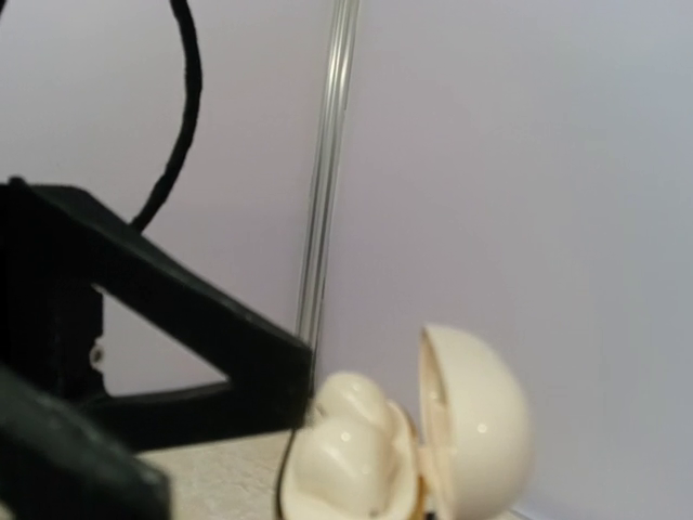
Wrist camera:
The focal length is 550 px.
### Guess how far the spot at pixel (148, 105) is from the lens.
Around 72.6 cm.

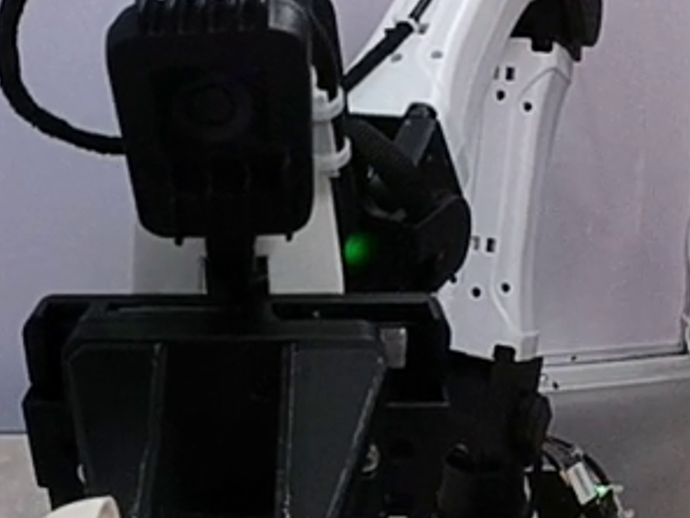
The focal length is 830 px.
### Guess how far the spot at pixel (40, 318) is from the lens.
Around 18.4 cm.

